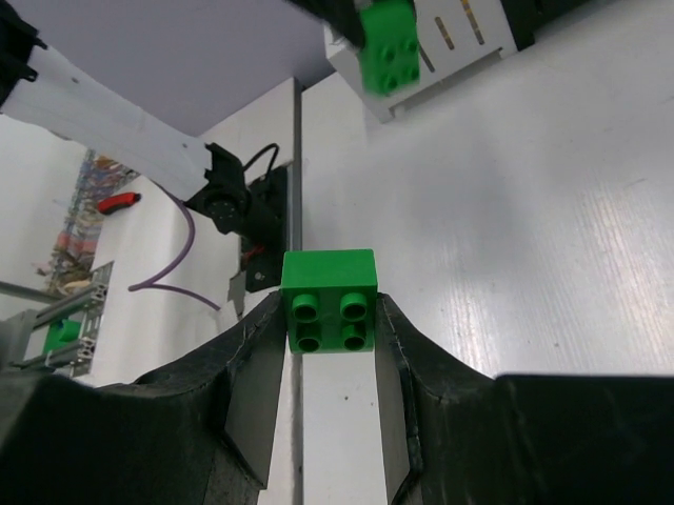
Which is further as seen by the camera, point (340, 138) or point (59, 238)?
point (59, 238)

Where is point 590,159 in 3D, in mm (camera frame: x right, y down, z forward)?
(236, -87, 394)

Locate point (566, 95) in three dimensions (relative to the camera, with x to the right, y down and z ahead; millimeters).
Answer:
(233, -164, 432)

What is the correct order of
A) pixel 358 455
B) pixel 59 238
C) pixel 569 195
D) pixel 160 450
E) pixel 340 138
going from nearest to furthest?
pixel 160 450 → pixel 569 195 → pixel 358 455 → pixel 340 138 → pixel 59 238

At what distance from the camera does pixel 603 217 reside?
0.368 metres

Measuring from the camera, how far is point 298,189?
62.6 centimetres

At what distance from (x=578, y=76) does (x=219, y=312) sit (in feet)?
1.815

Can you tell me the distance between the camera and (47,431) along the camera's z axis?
1.37 inches

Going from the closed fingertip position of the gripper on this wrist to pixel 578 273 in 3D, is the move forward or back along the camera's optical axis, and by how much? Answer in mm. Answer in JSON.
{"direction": "forward", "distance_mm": 215}

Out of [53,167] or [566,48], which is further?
[53,167]

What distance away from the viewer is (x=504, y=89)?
47.9 centimetres

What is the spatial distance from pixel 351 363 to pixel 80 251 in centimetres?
203.3

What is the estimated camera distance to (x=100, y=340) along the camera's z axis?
0.803 m

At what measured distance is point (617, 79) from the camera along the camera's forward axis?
40.7cm

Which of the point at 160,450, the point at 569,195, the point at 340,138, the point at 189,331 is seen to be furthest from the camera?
the point at 189,331

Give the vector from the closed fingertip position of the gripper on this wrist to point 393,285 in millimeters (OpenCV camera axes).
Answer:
(60, 22, 319)

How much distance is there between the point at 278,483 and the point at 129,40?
69.4 cm

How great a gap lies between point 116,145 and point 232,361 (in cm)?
42.4

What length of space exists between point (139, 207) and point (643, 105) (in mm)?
910

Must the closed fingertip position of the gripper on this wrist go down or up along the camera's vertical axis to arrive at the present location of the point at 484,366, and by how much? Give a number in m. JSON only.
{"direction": "down", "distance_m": 0.089}

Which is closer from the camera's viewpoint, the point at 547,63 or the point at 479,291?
the point at 479,291

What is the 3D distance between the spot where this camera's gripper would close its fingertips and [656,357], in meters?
0.298

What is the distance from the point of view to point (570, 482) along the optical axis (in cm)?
2.9

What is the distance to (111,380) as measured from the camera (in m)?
0.729

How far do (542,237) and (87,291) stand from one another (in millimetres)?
883

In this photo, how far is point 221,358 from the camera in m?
0.086

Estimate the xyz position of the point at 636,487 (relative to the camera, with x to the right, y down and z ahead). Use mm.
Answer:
(20, 17, 29)
